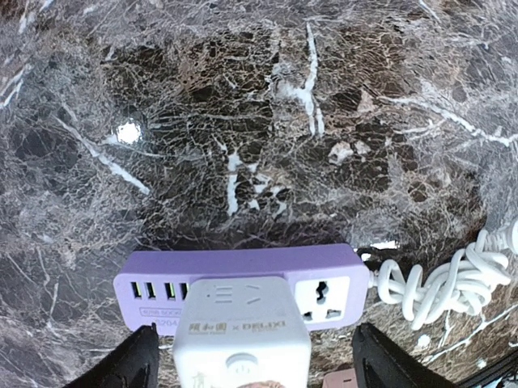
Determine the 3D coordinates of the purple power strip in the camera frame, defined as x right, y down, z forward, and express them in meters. (-0.060, 0.052, 0.152)
